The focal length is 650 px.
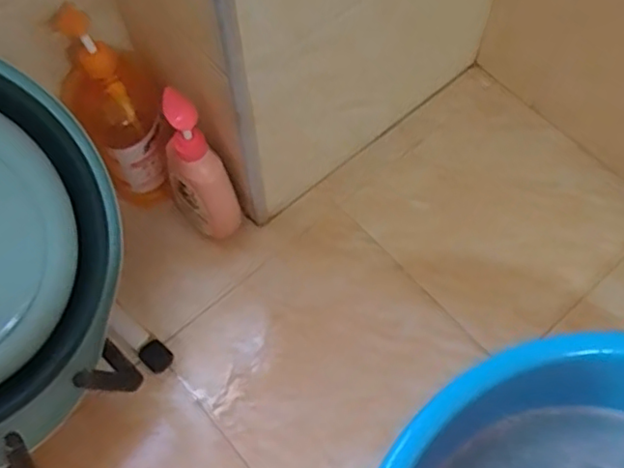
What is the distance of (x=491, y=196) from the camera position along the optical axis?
2.891ft

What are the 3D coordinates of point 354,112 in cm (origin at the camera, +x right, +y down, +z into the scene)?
(5.2, -15.1, 81.0)

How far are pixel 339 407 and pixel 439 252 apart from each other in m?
0.237

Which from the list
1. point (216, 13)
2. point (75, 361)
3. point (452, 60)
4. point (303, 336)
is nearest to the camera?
point (216, 13)

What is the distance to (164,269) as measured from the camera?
821 millimetres

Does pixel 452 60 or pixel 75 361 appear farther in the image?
pixel 452 60

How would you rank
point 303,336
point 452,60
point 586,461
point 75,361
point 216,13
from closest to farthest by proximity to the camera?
point 216,13
point 75,361
point 586,461
point 303,336
point 452,60

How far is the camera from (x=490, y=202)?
34.46 inches

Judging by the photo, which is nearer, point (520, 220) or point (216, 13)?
point (216, 13)

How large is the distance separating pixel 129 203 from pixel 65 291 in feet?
0.754

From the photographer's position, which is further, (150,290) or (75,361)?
(150,290)

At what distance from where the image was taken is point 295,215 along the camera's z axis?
863 mm

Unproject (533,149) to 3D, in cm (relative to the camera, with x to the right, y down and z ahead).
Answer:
(31.4, -12.0, 92.0)

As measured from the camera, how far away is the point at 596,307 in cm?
80.1

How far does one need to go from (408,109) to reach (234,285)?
345mm

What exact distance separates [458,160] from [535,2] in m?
0.222

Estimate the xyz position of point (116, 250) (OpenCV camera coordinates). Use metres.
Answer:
(-0.198, 0.017, 0.657)

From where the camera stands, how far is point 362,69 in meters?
0.744

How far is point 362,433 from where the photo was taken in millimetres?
737

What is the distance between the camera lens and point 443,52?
863 mm

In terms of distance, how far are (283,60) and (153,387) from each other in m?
0.404

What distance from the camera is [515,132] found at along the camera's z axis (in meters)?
0.936

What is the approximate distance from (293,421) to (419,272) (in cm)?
24.2
